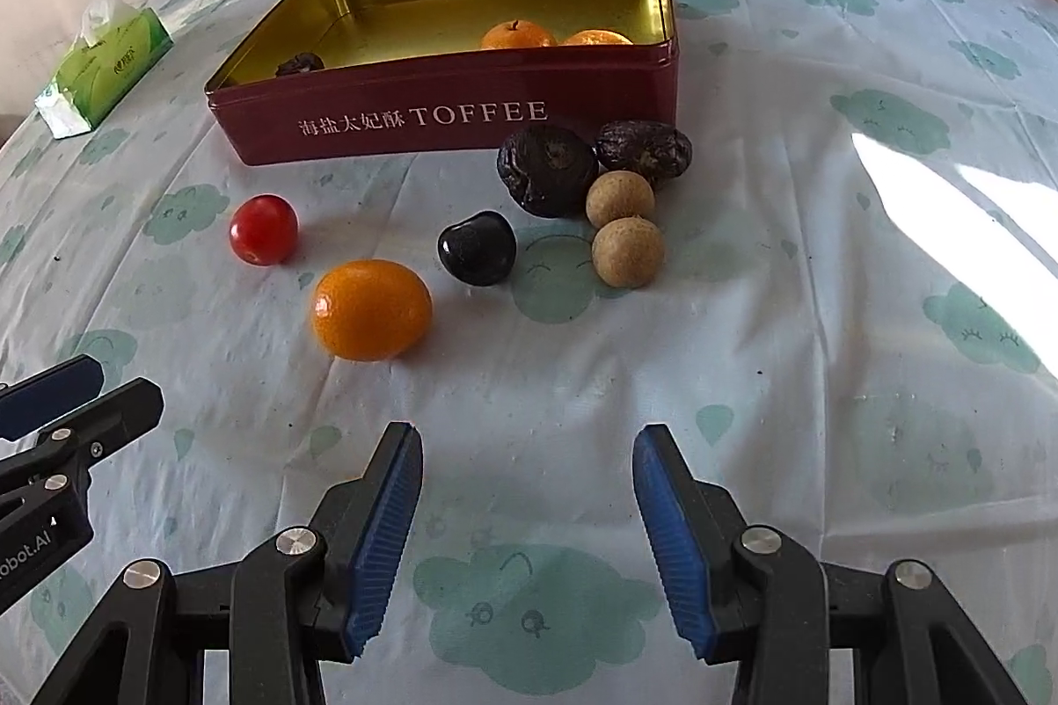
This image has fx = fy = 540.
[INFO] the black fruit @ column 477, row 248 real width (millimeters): 26
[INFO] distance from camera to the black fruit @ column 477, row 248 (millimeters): 184
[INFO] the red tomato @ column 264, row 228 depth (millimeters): 205
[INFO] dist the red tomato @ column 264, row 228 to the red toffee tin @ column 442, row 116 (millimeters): 91
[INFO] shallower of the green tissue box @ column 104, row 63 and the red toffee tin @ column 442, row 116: red toffee tin
